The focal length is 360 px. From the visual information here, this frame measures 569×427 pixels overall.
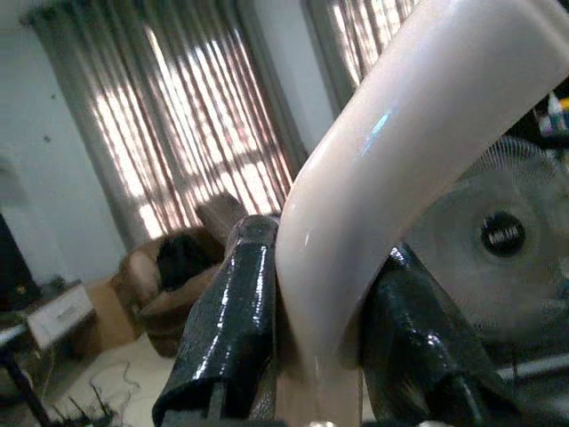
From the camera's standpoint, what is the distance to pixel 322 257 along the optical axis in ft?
0.209

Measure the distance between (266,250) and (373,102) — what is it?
0.036 m

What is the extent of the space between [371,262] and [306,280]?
0.012 meters

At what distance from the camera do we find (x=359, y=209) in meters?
0.063

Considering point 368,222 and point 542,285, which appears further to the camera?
point 542,285

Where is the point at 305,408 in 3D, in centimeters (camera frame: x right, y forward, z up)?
(0.4, 7.9, -4.4)

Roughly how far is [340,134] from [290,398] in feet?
0.184

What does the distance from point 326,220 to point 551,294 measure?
2.887 feet

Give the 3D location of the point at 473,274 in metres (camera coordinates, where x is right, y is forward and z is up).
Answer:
(0.392, 0.747, -0.137)

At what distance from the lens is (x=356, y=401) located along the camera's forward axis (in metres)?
0.077

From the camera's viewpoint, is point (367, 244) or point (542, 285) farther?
point (542, 285)

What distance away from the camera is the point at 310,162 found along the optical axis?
0.074m

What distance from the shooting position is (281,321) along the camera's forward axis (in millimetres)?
71

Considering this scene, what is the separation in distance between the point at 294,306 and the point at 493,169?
2.709 ft

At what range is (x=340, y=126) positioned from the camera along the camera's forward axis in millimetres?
68

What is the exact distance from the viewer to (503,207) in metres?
0.746

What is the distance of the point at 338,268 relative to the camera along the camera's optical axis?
6.3 cm

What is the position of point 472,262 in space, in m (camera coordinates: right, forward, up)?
(0.390, 0.747, -0.113)

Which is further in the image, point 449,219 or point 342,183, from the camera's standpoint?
point 449,219

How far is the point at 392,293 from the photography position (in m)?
0.062

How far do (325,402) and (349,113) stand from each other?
0.194ft
